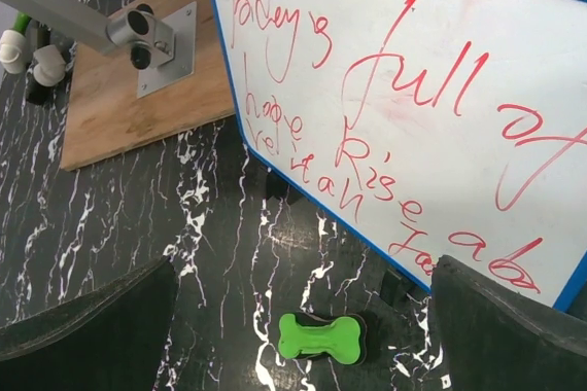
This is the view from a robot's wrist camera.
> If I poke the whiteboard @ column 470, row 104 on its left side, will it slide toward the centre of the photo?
no
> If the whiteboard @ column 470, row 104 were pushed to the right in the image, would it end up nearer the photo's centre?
no
